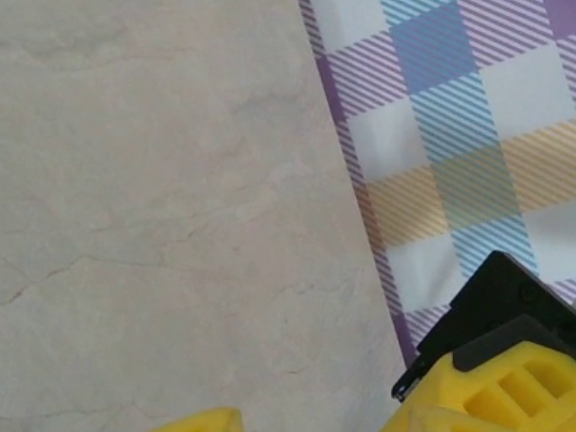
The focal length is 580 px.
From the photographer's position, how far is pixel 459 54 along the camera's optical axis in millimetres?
674

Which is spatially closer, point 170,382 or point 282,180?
point 170,382

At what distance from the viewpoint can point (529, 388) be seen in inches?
4.90

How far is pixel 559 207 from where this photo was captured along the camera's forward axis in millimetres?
643

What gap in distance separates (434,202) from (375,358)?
217mm

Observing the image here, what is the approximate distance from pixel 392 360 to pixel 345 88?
34.9cm

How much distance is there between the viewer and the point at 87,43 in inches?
14.56

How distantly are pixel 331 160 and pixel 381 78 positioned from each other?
155 millimetres

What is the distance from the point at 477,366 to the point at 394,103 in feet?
2.050

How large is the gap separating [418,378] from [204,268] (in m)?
0.243

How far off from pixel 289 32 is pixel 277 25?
0.079 feet

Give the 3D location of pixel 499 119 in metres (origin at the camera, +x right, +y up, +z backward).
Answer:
(0.248, 0.113, -0.662)

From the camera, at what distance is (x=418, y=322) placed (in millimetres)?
740

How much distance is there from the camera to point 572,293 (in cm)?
64.8

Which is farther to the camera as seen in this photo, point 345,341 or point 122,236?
point 345,341

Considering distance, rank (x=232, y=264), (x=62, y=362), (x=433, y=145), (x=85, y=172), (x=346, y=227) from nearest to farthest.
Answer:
1. (x=62, y=362)
2. (x=85, y=172)
3. (x=232, y=264)
4. (x=346, y=227)
5. (x=433, y=145)

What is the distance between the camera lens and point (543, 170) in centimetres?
64.6

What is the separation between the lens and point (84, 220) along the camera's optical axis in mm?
330

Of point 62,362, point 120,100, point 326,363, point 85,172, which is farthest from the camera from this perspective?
point 326,363

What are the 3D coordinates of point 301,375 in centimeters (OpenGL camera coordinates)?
(1.1, -13.3, -47.7)

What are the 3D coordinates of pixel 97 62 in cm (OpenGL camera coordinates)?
(-12.1, 9.8, -37.3)

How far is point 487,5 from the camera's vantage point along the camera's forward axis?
0.653 meters

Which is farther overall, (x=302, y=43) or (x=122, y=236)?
(x=302, y=43)
